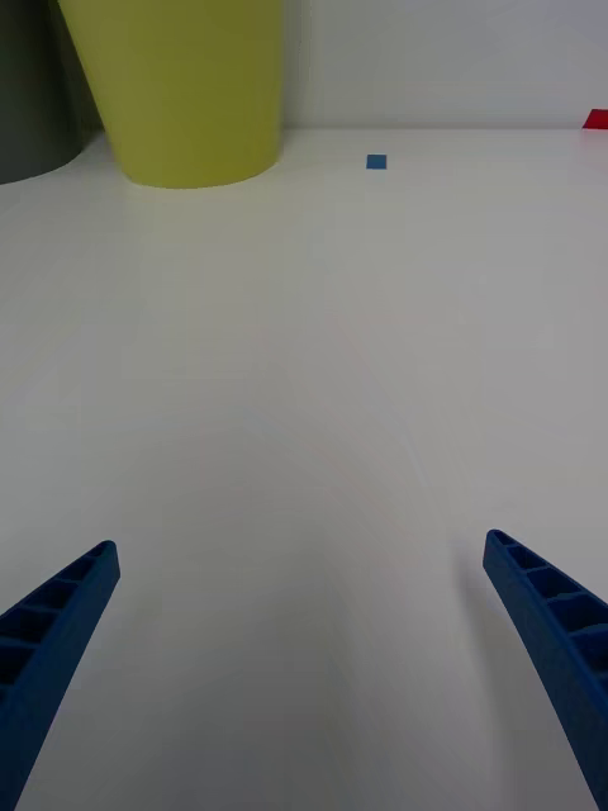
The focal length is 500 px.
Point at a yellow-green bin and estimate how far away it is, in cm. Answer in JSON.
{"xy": [171, 94], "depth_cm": 38.1}
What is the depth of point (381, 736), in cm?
14.3
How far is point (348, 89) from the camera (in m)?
0.521
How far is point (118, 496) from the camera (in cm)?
20.5
